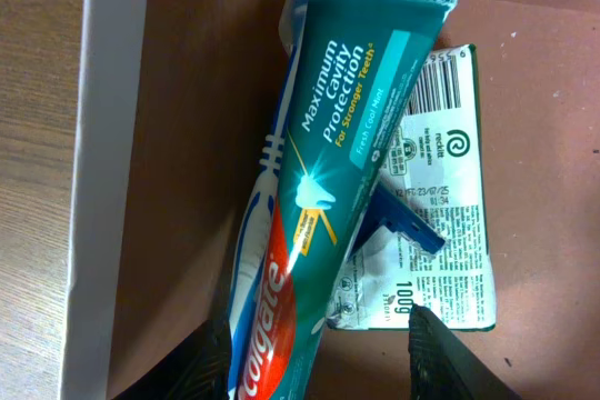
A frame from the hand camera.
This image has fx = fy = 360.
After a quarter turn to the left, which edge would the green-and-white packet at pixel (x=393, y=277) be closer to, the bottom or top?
top
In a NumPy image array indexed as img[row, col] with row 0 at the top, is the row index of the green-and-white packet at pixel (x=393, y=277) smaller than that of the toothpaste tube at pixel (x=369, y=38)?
no
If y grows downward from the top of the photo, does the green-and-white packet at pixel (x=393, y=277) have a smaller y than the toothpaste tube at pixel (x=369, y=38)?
no
